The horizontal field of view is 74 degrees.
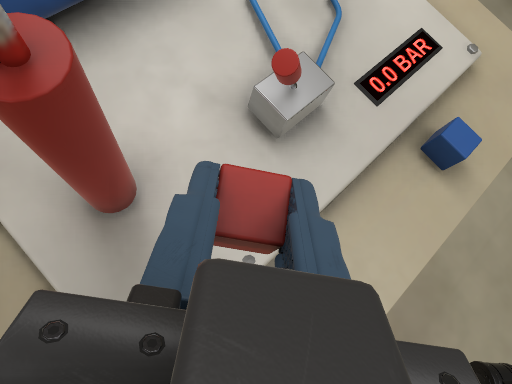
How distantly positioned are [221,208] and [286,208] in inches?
1.09

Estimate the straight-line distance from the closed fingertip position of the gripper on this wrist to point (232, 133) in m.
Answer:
0.138

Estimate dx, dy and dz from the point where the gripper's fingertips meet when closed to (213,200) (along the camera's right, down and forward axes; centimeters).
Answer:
(-1.3, 0.1, -3.4)

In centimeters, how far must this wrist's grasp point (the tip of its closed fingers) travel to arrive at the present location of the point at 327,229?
4.7

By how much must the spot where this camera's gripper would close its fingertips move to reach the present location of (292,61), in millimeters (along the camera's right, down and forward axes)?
(26, -84, 56)

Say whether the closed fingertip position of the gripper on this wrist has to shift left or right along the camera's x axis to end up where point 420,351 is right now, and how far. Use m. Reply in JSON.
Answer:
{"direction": "right", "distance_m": 0.039}

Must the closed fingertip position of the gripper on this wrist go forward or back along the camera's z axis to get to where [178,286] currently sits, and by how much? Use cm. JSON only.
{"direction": "back", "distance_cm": 7.1}

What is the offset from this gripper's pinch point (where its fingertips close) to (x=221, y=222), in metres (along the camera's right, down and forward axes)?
(-0.011, 0.011, -0.021)

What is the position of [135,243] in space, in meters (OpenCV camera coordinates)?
(-0.087, 0.037, 0.245)

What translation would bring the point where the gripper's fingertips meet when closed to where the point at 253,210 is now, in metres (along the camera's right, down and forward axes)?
(0.002, 0.006, -0.017)

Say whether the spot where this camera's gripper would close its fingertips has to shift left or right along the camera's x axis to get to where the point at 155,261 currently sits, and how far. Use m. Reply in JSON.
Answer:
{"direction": "left", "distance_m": 0.025}

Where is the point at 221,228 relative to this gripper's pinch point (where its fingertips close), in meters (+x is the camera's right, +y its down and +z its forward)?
(-0.011, 0.013, -0.021)

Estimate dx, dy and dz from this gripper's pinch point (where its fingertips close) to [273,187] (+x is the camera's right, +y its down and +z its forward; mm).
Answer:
(10, -4, -13)

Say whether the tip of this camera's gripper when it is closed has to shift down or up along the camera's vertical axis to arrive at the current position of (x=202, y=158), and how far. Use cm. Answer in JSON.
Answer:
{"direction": "up", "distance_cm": 2.9}

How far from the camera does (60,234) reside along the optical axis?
0.238 metres

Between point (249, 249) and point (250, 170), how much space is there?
1.52 inches

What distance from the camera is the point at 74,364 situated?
5.8 centimetres

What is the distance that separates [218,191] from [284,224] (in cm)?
3.1

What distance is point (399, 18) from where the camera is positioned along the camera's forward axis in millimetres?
363

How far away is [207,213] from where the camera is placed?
117 mm
